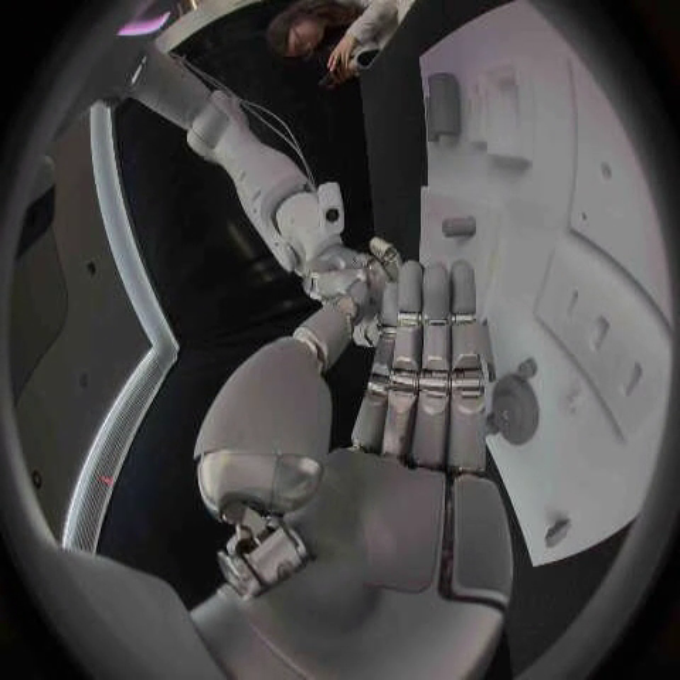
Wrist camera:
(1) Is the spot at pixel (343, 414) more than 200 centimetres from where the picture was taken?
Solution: no
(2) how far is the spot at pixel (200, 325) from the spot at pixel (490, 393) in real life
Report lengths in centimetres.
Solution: 172.1 centimetres
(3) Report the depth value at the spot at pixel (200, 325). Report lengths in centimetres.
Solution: 129.2 centimetres
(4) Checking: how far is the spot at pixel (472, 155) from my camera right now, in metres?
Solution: 0.097 metres
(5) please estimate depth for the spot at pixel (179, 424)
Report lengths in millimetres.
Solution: 858 millimetres
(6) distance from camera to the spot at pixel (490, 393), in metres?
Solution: 0.156 metres
